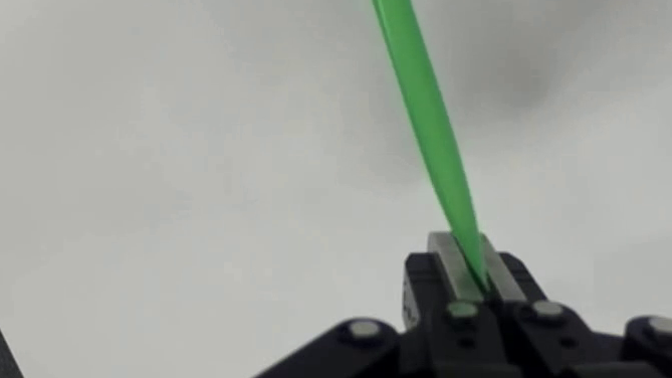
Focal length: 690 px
Point (386, 123) appears at a camera distance of 8in.
Comparing point (85, 75) and point (526, 41), the smaller distance from the camera belongs to point (526, 41).
The picture puts point (616, 88) at a depth of 7in.
Of point (107, 376) and point (54, 54), the more distant from the viewpoint is point (107, 376).
Straight-line distance, point (616, 88) to point (138, 366): 9in.
The depth of point (138, 366) is 12in.
A straight line from point (54, 54) to point (386, 123) would be 5in long.
